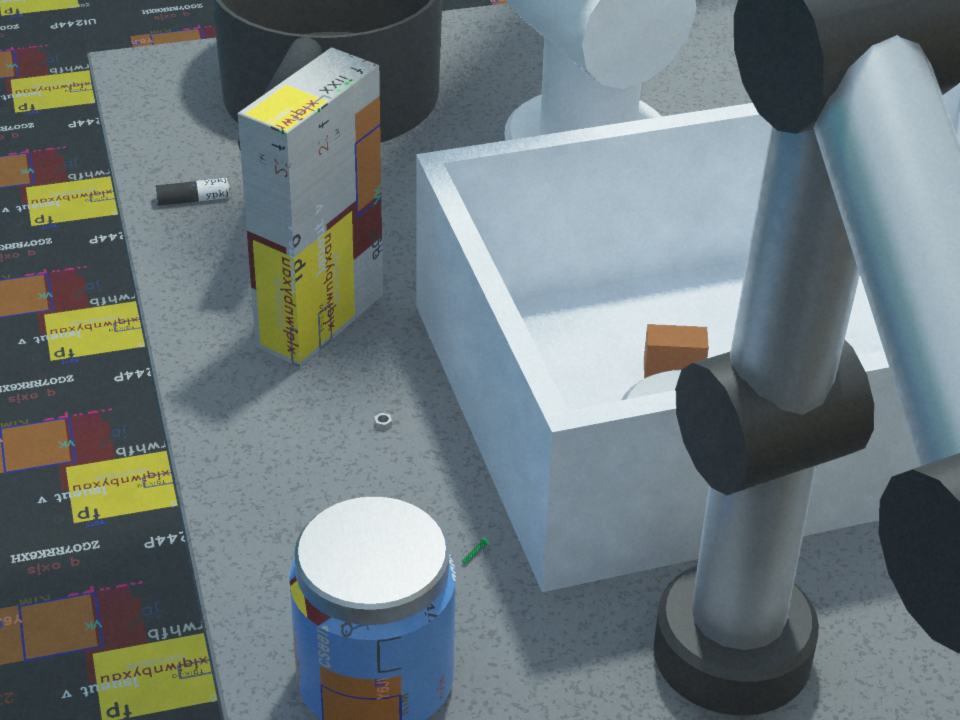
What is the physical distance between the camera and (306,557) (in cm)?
89.0

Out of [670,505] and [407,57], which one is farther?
[407,57]

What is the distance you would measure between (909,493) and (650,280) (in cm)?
61.5

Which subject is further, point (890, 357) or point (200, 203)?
point (200, 203)

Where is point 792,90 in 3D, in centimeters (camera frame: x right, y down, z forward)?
(12.0, -10.4, 70.6)

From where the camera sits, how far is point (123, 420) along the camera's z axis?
218.2 cm

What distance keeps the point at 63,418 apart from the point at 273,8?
898 mm

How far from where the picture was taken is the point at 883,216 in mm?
660

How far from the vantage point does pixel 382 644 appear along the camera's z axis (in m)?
0.880

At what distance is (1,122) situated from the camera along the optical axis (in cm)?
266.4

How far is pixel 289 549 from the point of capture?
102.9 centimetres

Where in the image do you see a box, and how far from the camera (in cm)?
(313, 204), 108.7 cm

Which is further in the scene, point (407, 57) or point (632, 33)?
point (407, 57)

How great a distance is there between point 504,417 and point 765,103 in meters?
0.339

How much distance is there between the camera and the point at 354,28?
1451mm

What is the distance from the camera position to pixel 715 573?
91.0cm

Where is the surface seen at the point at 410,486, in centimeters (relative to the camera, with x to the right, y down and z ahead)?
(-4.1, 7.4, 107.0)

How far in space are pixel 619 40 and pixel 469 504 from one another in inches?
13.23

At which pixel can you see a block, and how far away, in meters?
[673,347], 1.123 meters
